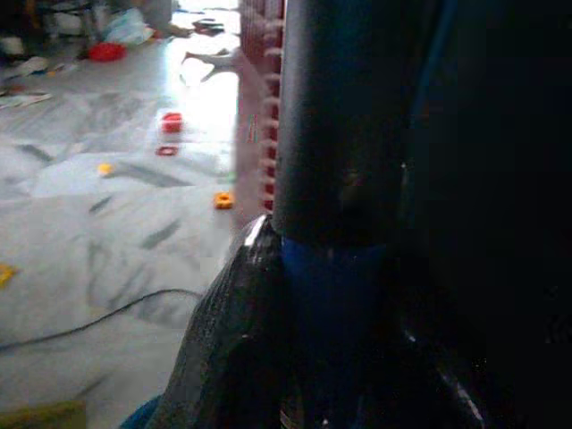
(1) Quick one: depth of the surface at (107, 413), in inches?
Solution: Somewhere near 31.4 in.
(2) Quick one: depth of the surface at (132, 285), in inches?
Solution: Somewhere near 40.1 in.
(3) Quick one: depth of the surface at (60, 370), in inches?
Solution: Somewhere near 33.1 in.
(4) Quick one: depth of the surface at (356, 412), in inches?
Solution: Somewhere near 2.8 in.
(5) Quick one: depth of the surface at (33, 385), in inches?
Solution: Somewhere near 32.2 in.
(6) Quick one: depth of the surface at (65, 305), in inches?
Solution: Somewhere near 37.4 in.
